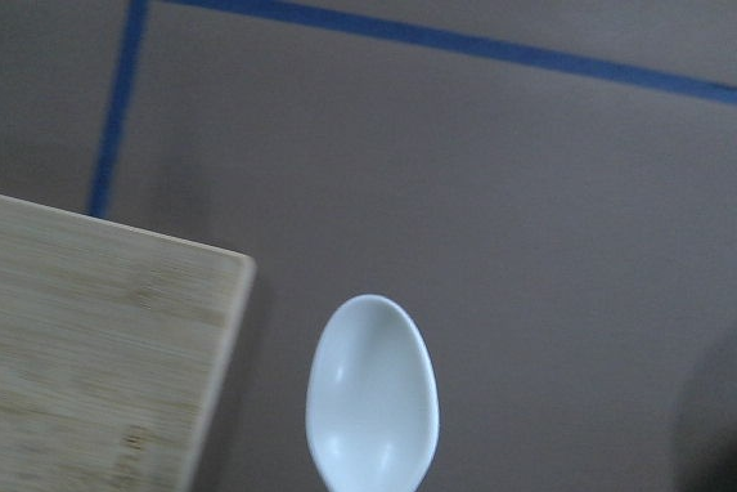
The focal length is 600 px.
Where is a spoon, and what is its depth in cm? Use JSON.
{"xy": [372, 415], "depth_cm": 17.2}
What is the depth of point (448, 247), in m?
0.30
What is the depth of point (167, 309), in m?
0.28
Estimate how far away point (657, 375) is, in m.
0.31
